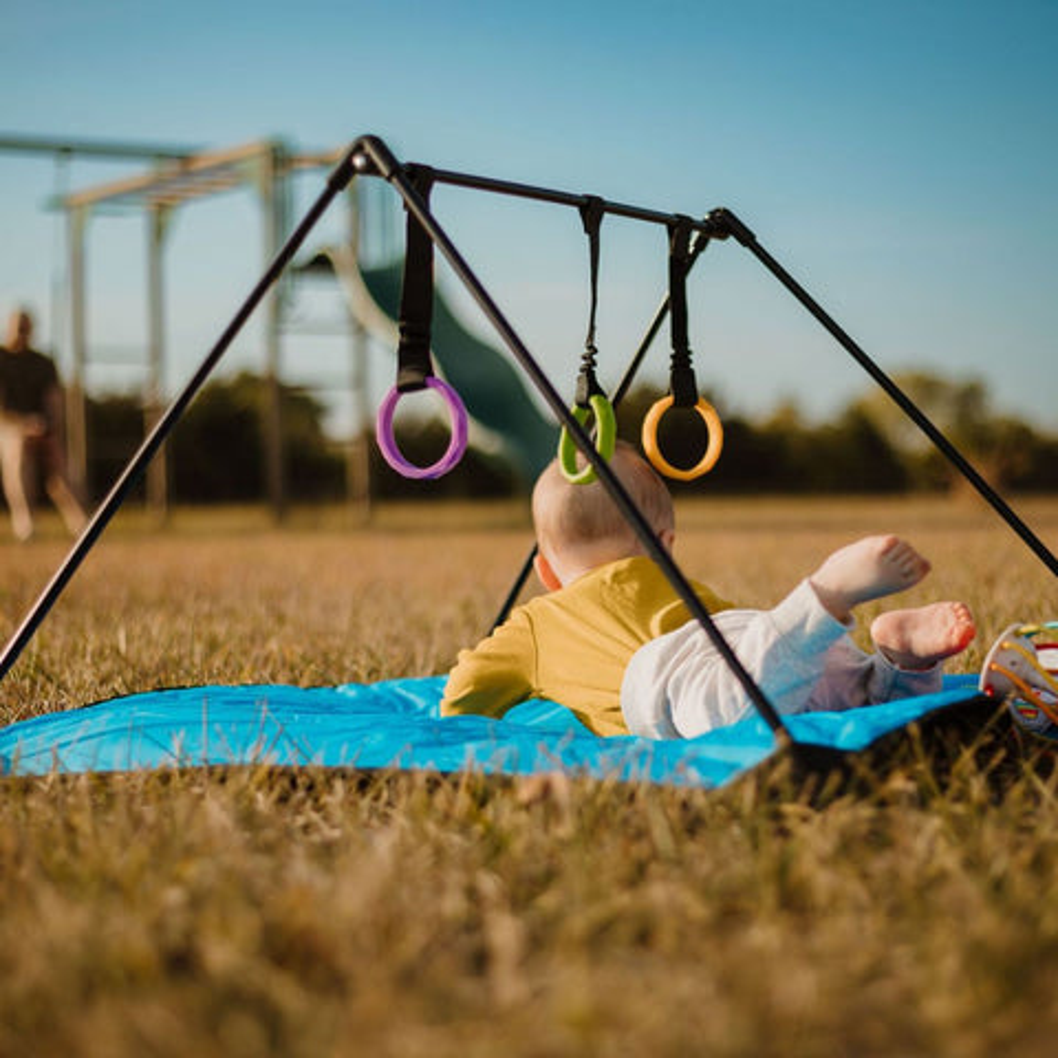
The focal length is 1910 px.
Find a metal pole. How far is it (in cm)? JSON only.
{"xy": [616, 402], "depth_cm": 180.8}
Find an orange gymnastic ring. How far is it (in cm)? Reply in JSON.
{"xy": [708, 450], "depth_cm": 165.9}
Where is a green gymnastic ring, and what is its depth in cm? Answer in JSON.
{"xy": [600, 439], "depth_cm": 156.4}
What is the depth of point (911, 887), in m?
1.207
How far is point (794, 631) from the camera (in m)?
1.455
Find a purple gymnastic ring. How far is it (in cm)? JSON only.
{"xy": [452, 444], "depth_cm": 158.1}
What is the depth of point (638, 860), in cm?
126.3
